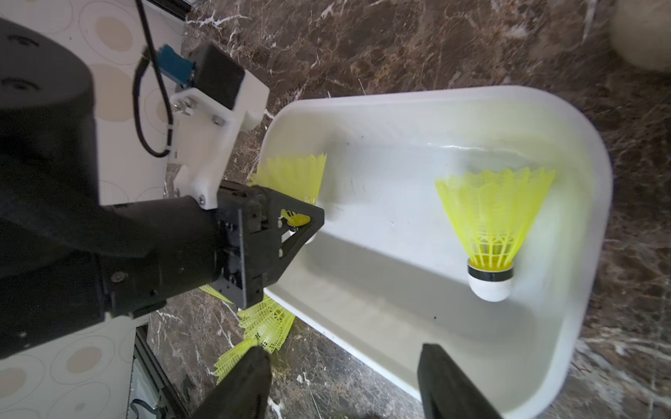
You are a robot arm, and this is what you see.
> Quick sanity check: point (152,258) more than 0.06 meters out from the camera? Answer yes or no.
yes
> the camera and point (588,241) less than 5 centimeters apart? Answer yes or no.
no
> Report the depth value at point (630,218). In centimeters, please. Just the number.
13.8
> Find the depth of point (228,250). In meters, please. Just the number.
0.162
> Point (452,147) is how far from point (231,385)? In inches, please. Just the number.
7.7
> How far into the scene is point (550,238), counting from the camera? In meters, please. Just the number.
0.158
